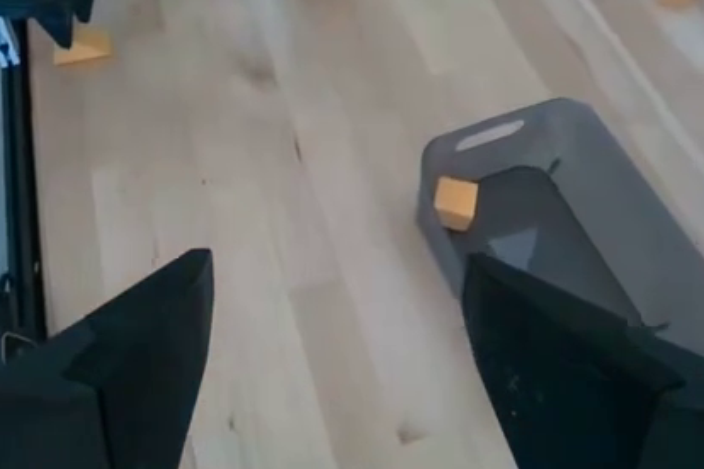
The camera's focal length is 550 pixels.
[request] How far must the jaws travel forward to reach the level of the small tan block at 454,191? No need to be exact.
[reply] Looks like 31cm.
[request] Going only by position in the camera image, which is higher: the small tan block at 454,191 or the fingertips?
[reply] In the camera image, the small tan block at 454,191 appears higher than the fingertips.
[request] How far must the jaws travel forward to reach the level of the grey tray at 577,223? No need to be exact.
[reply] Looks like 32cm.
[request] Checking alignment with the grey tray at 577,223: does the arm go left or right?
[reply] Confirmed: right.
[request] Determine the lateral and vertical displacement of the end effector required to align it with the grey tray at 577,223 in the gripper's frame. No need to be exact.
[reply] It's 23cm to the right and 12cm down.
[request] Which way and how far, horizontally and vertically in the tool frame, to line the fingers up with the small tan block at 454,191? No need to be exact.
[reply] You'd move 12cm to the right and 9cm down.
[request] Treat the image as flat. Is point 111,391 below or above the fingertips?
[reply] In the image, point 111,391 is below the fingertips.
